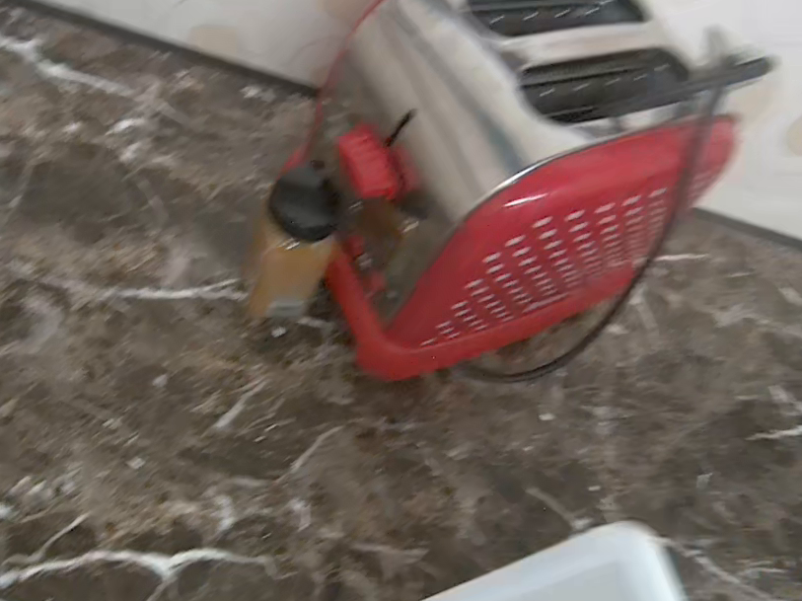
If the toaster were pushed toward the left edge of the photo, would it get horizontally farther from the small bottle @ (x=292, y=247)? No
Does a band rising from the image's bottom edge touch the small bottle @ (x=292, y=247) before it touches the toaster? Yes
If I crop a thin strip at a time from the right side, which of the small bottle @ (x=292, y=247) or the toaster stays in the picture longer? The small bottle
